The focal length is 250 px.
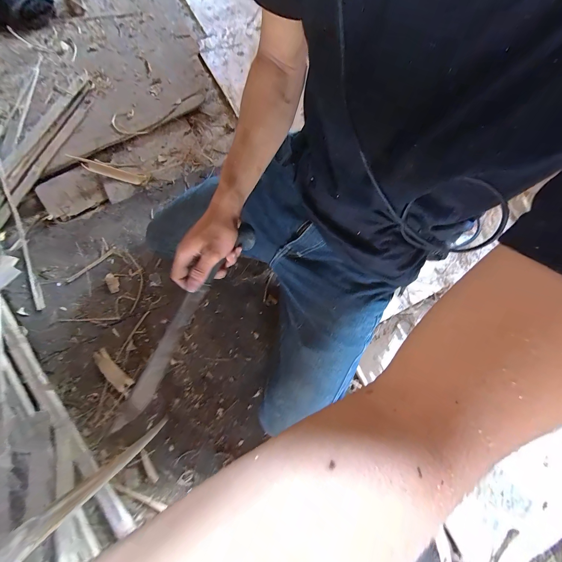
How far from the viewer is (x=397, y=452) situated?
0.387 ft

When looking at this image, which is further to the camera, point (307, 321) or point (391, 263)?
point (307, 321)

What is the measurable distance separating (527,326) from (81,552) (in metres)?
0.919

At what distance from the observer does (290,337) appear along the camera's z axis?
0.510 meters

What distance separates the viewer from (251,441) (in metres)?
0.629

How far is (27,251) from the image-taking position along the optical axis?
0.738 metres

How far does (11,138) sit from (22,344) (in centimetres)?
65.3

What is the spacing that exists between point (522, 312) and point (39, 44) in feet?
4.975

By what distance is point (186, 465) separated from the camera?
62.2cm

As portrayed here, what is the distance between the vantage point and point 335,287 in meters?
0.461

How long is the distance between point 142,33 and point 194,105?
39.9 centimetres

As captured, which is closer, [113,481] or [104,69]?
[113,481]

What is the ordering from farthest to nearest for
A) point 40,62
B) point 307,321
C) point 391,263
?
point 40,62, point 307,321, point 391,263

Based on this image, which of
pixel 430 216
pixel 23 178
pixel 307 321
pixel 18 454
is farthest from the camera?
pixel 23 178

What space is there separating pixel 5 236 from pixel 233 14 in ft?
3.623

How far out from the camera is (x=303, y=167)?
0.406 meters

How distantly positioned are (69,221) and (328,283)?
832 millimetres

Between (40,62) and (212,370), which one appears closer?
(212,370)

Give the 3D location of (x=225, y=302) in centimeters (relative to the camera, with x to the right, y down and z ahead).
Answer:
(-16.0, 6.1, 72.2)

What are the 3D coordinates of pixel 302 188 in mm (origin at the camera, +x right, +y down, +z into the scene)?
(35, -151, 411)

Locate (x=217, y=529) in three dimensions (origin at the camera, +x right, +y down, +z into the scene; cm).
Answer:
(-2.6, 10.1, 10.1)

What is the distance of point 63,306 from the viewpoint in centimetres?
71.1

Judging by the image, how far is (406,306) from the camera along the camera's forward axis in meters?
0.713
